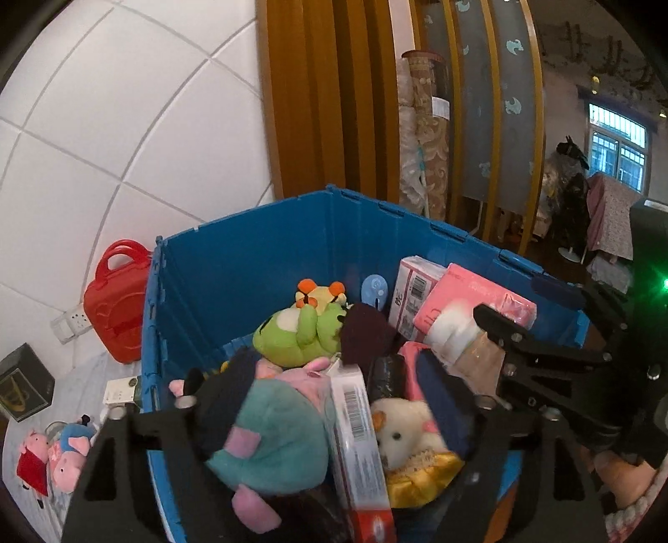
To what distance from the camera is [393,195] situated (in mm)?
1043

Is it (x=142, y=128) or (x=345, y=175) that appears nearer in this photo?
(x=142, y=128)

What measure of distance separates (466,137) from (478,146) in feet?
0.289

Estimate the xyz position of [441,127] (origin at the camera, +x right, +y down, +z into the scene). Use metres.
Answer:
(0.528, -0.780, 1.054)

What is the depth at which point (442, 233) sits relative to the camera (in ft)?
1.228

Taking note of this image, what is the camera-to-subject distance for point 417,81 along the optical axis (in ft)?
2.940

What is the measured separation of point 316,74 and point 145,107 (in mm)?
509

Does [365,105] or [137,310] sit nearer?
[137,310]

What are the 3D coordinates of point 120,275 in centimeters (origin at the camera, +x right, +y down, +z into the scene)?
(-52.5, -2.0, 47.2)

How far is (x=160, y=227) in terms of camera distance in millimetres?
611

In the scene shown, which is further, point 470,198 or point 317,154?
point 470,198

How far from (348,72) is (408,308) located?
0.784 m

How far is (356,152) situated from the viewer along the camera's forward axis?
32.46 inches

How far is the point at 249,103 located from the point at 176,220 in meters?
0.420

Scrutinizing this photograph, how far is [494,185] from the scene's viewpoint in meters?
1.212

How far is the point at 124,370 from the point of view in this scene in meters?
0.516

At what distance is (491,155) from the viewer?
115.8 cm

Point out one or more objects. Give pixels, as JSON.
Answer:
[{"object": "teal plush", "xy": [271, 442]}, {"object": "white bear", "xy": [401, 434]}, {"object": "green frog plush", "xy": [300, 330]}, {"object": "blue bin", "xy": [250, 267]}, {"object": "bottle", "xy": [459, 334]}, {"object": "black box", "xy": [23, 388]}]
